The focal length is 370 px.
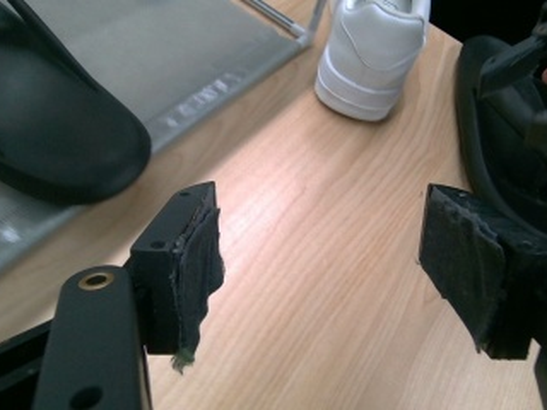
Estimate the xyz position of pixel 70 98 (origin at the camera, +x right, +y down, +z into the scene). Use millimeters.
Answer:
(-142, -75, 262)

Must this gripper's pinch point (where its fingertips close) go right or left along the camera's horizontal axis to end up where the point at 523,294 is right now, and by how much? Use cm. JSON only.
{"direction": "right", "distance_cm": 3.6}

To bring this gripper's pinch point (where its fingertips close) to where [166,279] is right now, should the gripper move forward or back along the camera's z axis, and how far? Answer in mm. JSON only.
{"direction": "back", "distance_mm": 38}

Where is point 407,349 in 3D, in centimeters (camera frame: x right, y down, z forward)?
(9.4, 10.2, 25.7)

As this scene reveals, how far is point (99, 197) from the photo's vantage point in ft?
0.777

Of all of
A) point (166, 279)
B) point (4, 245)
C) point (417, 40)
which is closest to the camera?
point (166, 279)

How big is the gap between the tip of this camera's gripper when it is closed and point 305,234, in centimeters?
17.7

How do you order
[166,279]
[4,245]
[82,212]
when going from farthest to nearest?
[82,212], [4,245], [166,279]

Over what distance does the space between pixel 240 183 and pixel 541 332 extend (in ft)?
0.805

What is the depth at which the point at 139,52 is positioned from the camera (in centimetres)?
34.1

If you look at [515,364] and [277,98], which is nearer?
[515,364]

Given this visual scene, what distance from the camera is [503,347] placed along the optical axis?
7.5cm

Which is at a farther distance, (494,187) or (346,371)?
(494,187)

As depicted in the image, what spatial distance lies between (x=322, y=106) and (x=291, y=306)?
199 millimetres

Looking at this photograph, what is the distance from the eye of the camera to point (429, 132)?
0.374m

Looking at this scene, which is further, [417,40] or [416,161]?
[416,161]

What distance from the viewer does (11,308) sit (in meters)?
0.222

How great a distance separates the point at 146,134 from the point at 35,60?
0.321 ft

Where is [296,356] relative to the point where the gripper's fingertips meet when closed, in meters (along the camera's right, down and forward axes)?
(0.002, 0.096, 0.129)

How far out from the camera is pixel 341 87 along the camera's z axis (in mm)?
329

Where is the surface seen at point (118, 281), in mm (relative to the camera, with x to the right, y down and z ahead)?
(-29, 14, 69)

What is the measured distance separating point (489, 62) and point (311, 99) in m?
0.169

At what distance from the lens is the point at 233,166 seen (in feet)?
1.000

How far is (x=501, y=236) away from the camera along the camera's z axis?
0.239 ft

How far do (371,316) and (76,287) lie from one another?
232 mm

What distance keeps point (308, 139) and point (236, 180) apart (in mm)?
82

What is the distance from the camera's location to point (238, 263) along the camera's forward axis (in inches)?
10.39
